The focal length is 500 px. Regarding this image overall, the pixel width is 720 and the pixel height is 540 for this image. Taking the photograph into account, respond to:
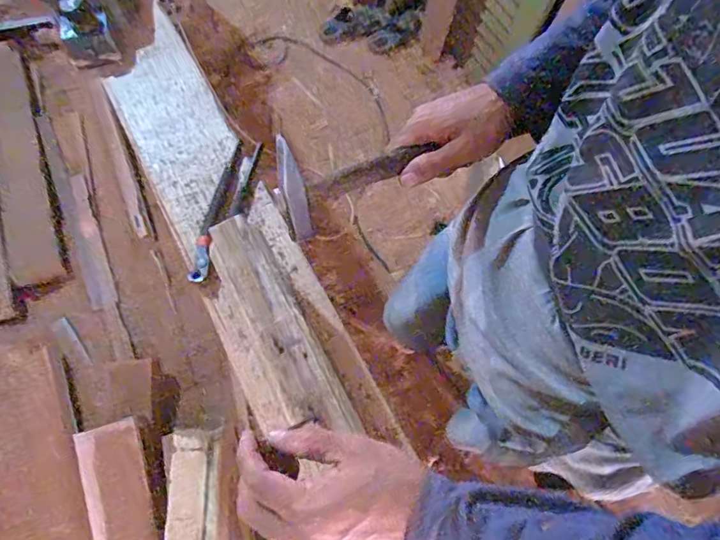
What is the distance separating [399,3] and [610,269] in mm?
1784

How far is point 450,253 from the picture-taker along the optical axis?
551mm

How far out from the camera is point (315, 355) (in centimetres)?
48.6

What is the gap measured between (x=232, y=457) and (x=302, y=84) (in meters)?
1.35

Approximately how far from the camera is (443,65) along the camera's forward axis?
179.9cm

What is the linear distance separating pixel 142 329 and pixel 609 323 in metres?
1.19

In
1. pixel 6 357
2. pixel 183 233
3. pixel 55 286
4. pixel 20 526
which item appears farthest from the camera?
pixel 55 286

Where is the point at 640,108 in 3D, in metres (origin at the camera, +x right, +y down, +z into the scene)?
(0.155, -0.089, 0.278)

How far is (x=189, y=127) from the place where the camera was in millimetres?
766

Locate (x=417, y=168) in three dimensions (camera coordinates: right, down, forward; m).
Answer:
(0.052, -0.091, 0.455)

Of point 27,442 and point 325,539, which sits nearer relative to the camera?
point 325,539

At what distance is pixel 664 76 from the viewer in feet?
0.86

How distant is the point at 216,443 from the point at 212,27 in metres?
1.51

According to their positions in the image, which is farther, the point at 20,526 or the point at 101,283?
the point at 101,283

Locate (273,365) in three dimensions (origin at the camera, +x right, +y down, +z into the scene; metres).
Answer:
(-0.083, 0.092, 0.484)

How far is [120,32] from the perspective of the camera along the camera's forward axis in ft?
2.68

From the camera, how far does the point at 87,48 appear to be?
2.590 feet

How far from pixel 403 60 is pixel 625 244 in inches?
65.24

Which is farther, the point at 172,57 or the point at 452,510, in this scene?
the point at 172,57

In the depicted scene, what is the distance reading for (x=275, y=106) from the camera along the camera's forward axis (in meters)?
1.79

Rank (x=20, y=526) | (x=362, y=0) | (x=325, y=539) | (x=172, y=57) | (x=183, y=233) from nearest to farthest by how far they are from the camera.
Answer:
1. (x=325, y=539)
2. (x=183, y=233)
3. (x=172, y=57)
4. (x=20, y=526)
5. (x=362, y=0)

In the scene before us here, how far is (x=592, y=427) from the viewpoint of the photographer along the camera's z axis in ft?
1.28

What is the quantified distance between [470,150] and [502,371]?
7.94 inches
